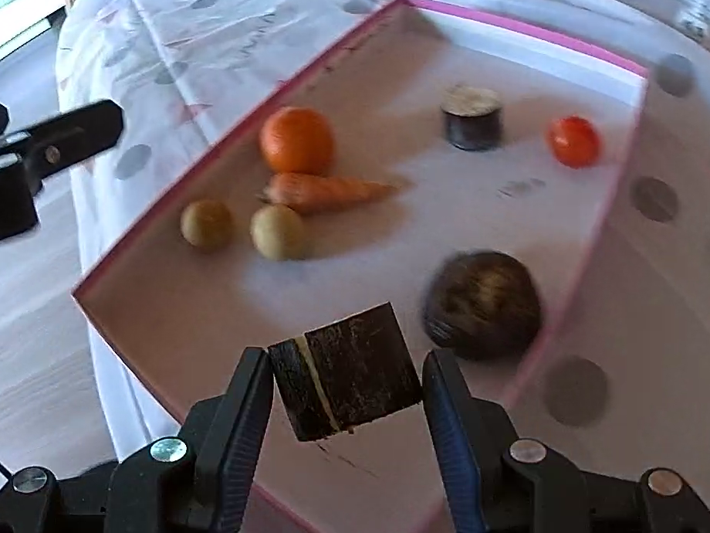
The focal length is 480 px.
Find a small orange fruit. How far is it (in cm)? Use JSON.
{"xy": [299, 142], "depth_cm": 23.6}
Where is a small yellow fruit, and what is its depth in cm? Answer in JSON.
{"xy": [208, 218], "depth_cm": 22.6}
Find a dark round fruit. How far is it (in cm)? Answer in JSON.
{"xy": [482, 306], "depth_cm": 17.3}
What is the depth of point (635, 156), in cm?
23.7
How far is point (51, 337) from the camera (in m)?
0.866
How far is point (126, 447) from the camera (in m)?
0.204
